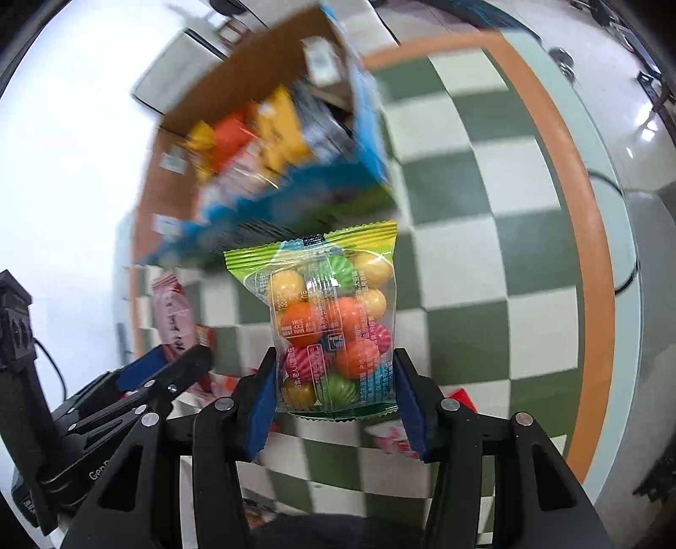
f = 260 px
Find the box. Give the pixel, then the depth in inches. Write "null" for anything that's not in the picture.
<186, 186>, 15 in

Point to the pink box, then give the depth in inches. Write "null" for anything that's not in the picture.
null

depth from camera for point <408, 310>
(Unit: inches) Round it. Just the number.
9

